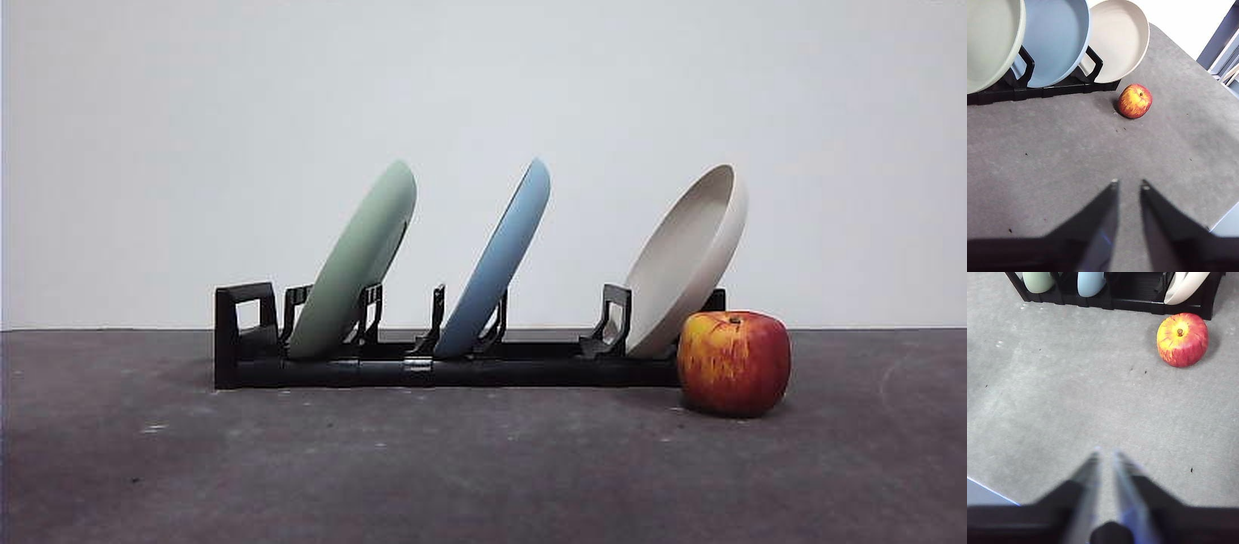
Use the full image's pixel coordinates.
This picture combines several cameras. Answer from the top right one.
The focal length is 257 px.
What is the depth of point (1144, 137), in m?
0.560
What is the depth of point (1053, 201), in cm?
36.1
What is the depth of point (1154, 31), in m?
1.096
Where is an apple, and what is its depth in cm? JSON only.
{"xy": [1134, 101], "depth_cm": 54.5}
